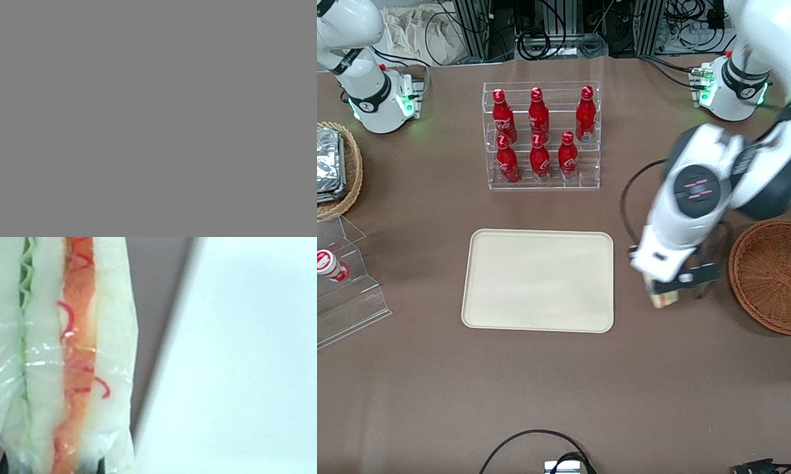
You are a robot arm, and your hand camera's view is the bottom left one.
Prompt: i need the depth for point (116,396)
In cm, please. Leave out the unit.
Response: 14.3

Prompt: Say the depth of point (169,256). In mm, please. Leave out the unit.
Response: 342

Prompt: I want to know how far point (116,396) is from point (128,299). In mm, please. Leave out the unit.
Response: 33

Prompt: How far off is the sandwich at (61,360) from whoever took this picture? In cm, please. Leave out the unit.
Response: 14.1

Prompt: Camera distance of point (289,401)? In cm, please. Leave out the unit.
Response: 38.2

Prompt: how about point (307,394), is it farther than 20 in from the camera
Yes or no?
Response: No.

